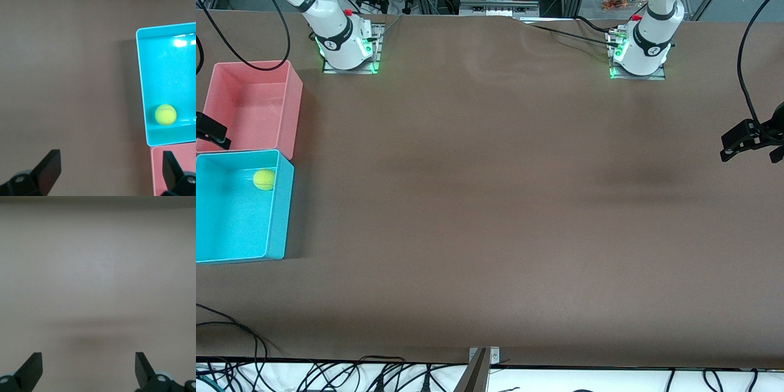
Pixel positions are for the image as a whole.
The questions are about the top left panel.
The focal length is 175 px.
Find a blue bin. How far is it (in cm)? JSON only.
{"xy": [183, 138], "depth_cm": 49.4}
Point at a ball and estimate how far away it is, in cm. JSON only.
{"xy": [165, 114], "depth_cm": 51.0}
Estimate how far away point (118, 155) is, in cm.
59.0
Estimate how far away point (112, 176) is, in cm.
59.9
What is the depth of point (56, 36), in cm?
53.6
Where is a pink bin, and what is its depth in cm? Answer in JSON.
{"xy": [195, 162], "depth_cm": 58.8}
